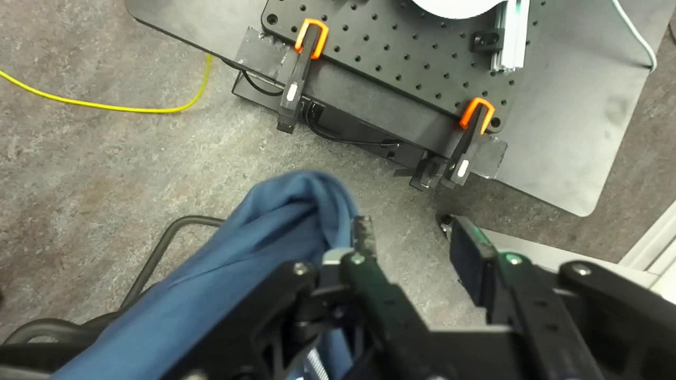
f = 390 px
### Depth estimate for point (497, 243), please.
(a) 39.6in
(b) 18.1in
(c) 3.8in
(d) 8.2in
(a)

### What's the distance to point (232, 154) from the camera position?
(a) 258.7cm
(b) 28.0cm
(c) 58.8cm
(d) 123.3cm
(d)

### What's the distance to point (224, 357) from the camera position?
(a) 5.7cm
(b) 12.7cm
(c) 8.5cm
(c)

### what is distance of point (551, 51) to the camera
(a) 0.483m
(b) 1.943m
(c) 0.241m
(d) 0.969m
(a)

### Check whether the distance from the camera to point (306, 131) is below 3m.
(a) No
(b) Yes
(b)

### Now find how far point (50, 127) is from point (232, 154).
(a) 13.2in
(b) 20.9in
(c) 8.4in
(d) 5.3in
(b)

